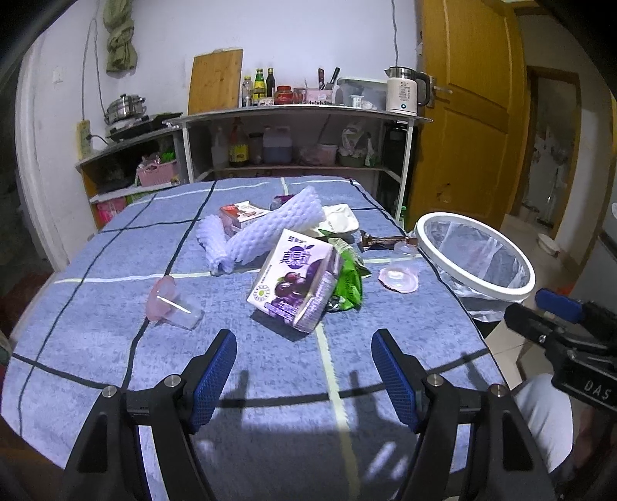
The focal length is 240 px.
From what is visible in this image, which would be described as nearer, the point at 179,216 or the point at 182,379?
the point at 182,379

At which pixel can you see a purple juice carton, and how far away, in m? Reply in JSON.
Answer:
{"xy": [295, 279], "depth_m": 0.186}

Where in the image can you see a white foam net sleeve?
(266, 231)

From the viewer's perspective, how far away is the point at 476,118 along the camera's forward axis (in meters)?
0.858

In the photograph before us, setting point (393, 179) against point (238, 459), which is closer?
point (238, 459)

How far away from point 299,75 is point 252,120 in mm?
394

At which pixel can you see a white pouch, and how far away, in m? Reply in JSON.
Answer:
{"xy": [341, 219], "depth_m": 0.286}

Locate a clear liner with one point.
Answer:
[476,256]

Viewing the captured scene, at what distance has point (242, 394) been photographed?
14.7 cm

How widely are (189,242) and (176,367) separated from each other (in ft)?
0.678

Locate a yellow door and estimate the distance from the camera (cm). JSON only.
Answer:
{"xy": [471, 116], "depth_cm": 85.5}

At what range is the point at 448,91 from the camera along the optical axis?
77.5 centimetres

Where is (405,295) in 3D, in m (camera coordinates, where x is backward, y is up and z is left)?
(-0.233, -0.028, -0.105)

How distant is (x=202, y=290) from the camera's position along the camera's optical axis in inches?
9.28

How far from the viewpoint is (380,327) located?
200 mm

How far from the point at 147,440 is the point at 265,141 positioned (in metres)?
1.309

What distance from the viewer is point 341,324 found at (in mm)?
204

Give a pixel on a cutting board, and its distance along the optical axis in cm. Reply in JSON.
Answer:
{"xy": [216, 81], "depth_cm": 96.5}

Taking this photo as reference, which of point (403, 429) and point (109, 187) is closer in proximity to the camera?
point (403, 429)

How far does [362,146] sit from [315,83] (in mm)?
478

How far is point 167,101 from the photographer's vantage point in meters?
1.019

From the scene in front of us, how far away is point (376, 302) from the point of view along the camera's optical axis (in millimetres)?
226

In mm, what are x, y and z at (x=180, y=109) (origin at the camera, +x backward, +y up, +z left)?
(-1059, 981, 767)
